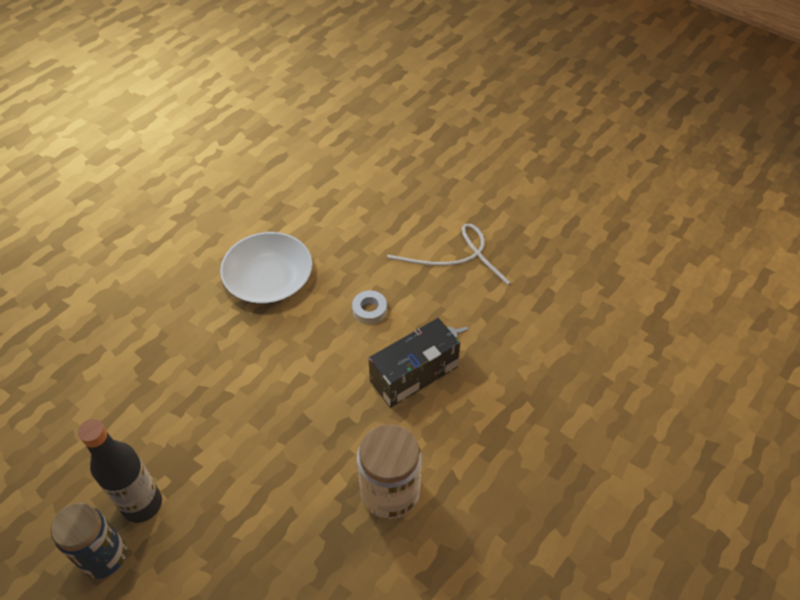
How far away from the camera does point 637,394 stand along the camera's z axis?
1.232m

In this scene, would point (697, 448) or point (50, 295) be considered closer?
point (697, 448)

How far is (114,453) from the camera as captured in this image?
979 mm

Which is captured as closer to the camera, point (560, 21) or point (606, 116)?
point (606, 116)

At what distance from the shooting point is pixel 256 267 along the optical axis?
1.384m

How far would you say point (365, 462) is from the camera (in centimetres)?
101.6

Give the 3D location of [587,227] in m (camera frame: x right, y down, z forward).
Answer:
(0.352, -0.136, 1.446)

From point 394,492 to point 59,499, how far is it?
0.502 m

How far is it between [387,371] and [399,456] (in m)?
0.181

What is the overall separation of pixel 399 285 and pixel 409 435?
0.386 meters

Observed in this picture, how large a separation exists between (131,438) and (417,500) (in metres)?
0.451

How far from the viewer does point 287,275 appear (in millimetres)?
1373

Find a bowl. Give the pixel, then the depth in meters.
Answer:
[266,267], 1.384 meters

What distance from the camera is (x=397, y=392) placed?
119.2 cm

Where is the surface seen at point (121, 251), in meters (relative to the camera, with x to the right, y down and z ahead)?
(-0.510, -0.089, 1.412)

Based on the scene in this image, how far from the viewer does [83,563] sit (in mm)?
1003

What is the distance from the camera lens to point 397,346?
1.198 metres

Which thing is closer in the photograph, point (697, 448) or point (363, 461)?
point (363, 461)
